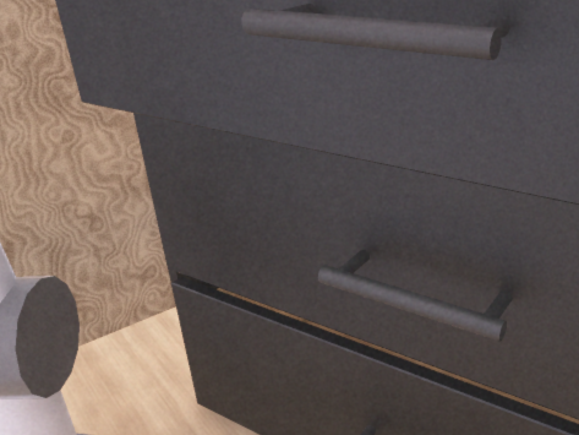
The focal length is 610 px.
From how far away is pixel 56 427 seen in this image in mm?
464

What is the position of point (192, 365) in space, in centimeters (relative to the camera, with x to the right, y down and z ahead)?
(-8.5, 13.3, 56.7)

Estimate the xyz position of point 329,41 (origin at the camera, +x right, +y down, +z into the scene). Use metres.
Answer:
(0.017, -0.070, 0.247)

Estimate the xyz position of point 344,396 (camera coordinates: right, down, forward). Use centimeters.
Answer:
(4.1, 13.2, 45.0)

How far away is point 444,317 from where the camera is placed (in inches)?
12.33

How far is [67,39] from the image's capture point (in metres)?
0.41

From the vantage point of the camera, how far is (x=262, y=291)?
0.46 metres

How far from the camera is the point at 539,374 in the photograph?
1.089 ft

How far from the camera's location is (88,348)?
27.88 inches

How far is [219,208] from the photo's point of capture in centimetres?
45.0

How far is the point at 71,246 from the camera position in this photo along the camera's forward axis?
933 mm

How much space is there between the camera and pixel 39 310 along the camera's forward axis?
0.42 metres
